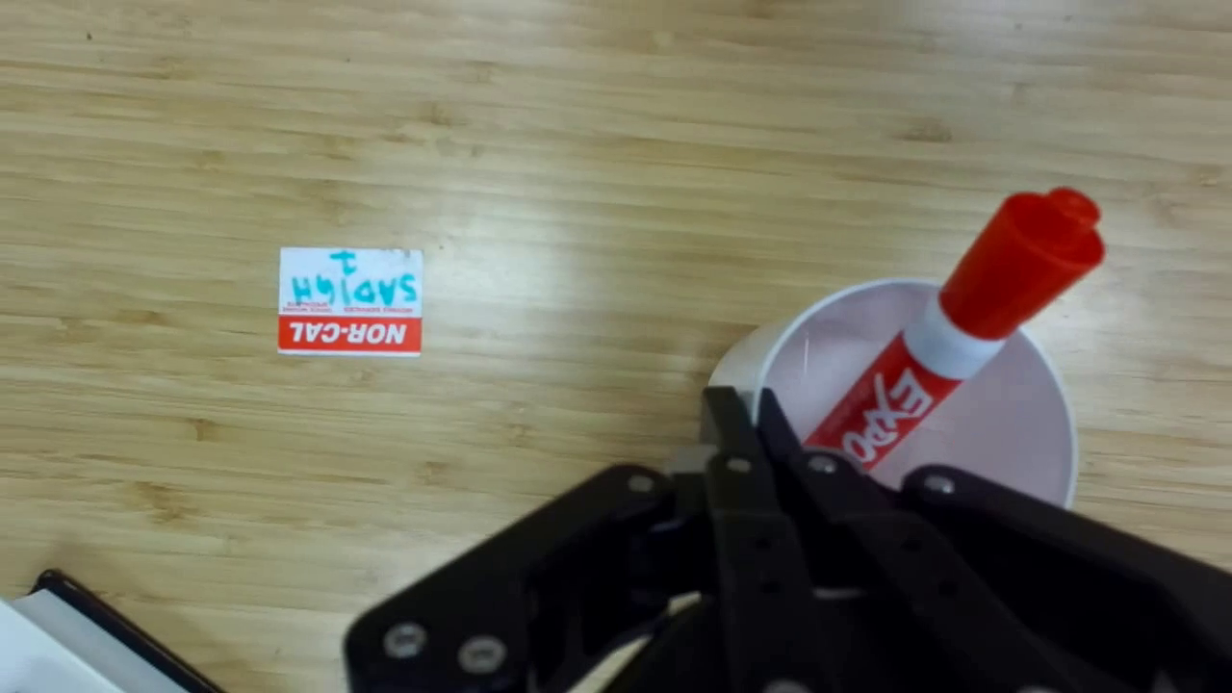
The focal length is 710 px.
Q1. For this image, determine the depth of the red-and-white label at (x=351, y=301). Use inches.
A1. 9.9 inches

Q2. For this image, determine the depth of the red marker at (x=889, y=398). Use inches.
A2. 6.2 inches

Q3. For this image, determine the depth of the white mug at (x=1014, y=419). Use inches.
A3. 7.4 inches

